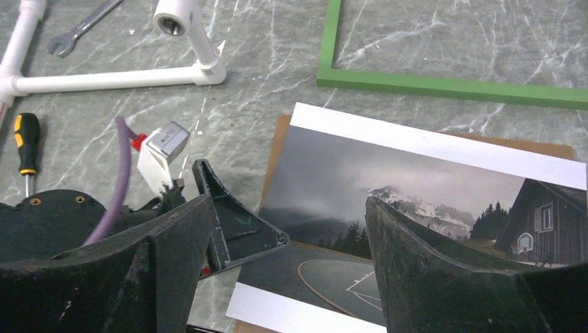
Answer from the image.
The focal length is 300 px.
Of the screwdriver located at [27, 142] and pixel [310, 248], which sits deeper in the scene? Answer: The screwdriver located at [27, 142].
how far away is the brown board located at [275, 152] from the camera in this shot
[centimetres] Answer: 43.4 cm.
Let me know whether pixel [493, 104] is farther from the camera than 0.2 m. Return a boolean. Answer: True
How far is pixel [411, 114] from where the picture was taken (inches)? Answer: 17.3 in.
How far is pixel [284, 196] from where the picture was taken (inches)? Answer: 16.2 in.
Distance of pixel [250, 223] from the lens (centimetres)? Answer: 29.0 cm.
